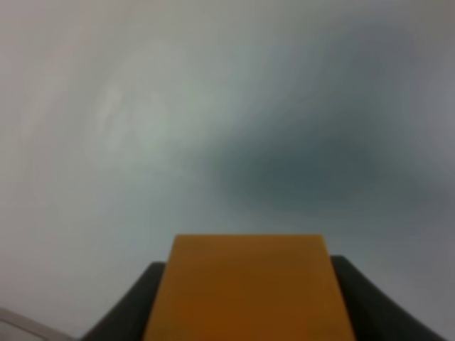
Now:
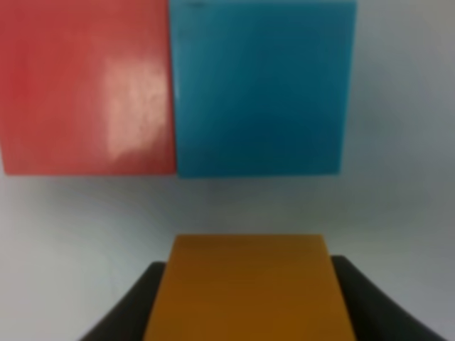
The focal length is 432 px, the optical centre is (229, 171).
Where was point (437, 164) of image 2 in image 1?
[374, 14]
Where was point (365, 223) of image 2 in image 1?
[314, 42]
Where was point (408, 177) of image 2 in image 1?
[352, 17]
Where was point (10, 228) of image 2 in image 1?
out of view
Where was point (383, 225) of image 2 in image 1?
[326, 48]
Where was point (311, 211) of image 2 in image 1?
[282, 20]
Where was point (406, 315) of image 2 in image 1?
on the gripper
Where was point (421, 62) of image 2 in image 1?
out of view
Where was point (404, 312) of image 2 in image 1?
on the gripper
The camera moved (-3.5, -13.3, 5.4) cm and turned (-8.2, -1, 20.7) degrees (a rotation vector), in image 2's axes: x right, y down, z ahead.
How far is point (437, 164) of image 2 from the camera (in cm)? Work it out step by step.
Same point in image 1: (374, 14)
Lens distortion: small
With the camera's turn undone = (374, 14) rotated by (8.2, 1, -20.7) degrees = (312, -107)
Parallax in y = -107 − 164 = -271 px
Pixels from centre = -107 − 171 = -278 px
Depth = (focal length × move down − pixels from centre × move ahead) ÷ parallax = (432 × (-13.3) − (-278) × 5.4) ÷ (-271) = (-5745.6 − (-1501.2)) ÷ (-271) = -4244.4 ÷ (-271) = 15.7 cm
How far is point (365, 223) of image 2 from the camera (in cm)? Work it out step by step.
Same point in image 1: (314, 42)
Lens distortion: small
With the camera's turn undone = (314, 42) rotated by (8.2, 1, -20.7) degrees = (261, -53)
Parallax in y = -53 − 223 = -276 px
Pixels from centre = -53 − 171 = -224 px
Depth = (focal length × move down − pixels from centre × move ahead) ÷ parallax = (432 × (-13.3) − (-224) × 5.4) ÷ (-276) = (-5745.6 − (-1209.6)) ÷ (-276) = -4536 ÷ (-276) = 16.4 cm
